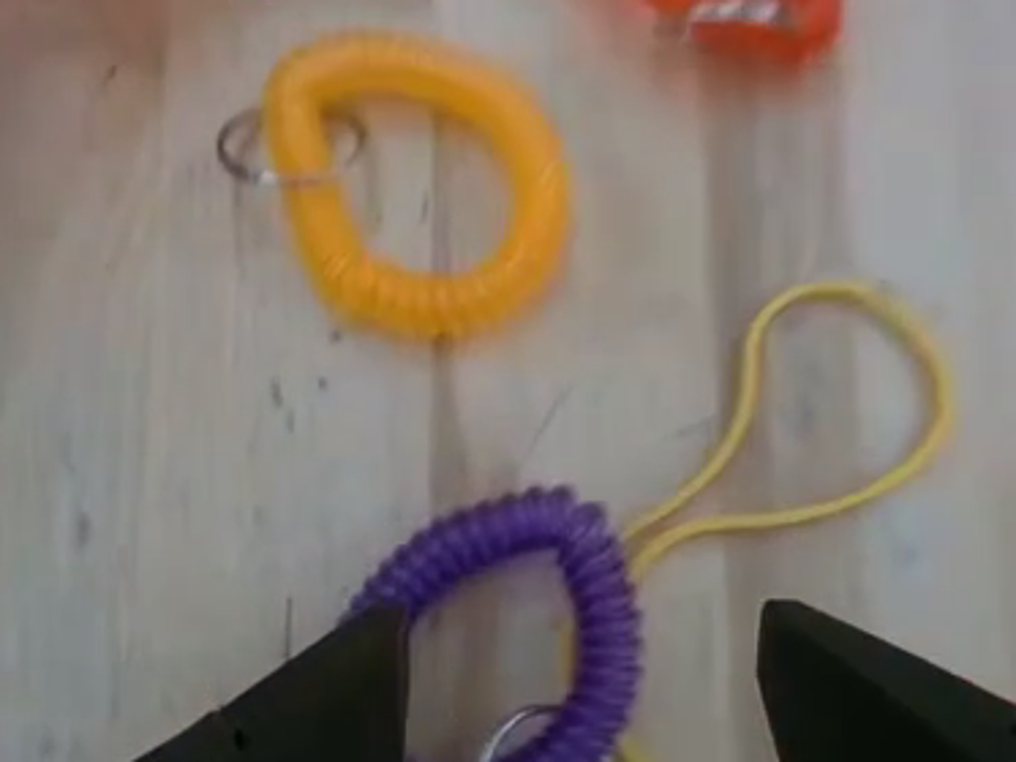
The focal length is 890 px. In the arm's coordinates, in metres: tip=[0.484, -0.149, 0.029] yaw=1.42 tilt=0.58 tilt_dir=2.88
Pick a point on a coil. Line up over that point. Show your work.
Coil: pixel (521, 670)
Spot straight below the gripper: (543, 642)
Offset right in the image ≈ -0.003 m
Offset up in the image ≈ -0.005 m
Image right, in the arm's axes = (cos(yaw), sin(yaw)) = (cos(1.42), sin(1.42)) = (0.150, 0.989)
Image up, in the arm's axes = (-sin(yaw), cos(yaw)) = (-0.989, 0.150)
Move = offset right * image right + offset up * image up = -0.003 * (0.150, 0.989) + (-0.005) * (-0.989, 0.150) = (0.004, -0.004) m
Goal = tip + move = (0.484, -0.149) + (0.004, -0.004) = (0.488, -0.153) m
Distance to move = sqrt(0.004^2 + (-0.004)^2) = 0.006 m
Lined up before moving (within 0.02 m)? 0.006 < 0.02, so yes
